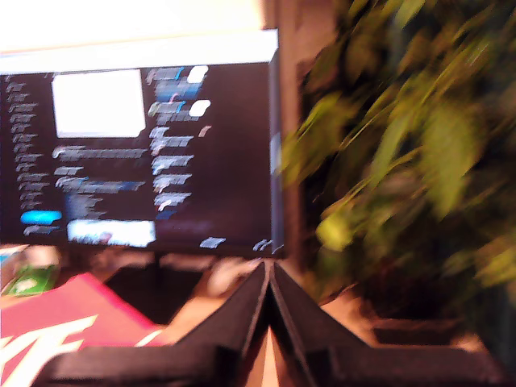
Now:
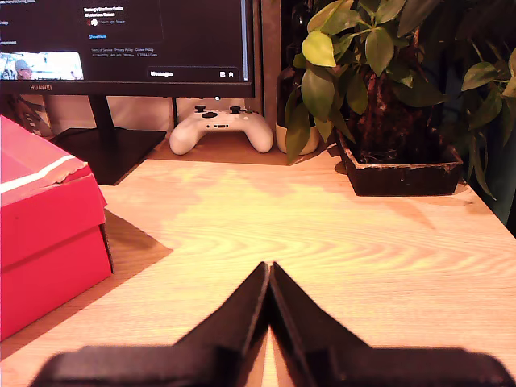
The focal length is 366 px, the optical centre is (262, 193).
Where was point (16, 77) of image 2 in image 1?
[97, 242]
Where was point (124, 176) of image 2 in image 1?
[173, 317]
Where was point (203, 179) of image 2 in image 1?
hidden
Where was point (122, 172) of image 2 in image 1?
[171, 314]
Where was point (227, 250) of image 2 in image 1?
out of view
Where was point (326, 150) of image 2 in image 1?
[342, 295]
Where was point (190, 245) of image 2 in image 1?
out of view
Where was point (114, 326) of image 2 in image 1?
out of view
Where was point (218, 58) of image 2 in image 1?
[255, 234]
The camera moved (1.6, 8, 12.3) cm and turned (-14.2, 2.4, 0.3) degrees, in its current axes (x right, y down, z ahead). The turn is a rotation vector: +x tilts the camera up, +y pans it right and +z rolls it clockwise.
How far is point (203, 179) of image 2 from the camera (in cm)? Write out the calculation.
In image 1: hidden, so can't triangulate
Estimated depth ≈ 49.4 cm
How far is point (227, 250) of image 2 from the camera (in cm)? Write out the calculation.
In image 1: out of view, so can't triangulate
Estimated depth ≈ 36.1 cm
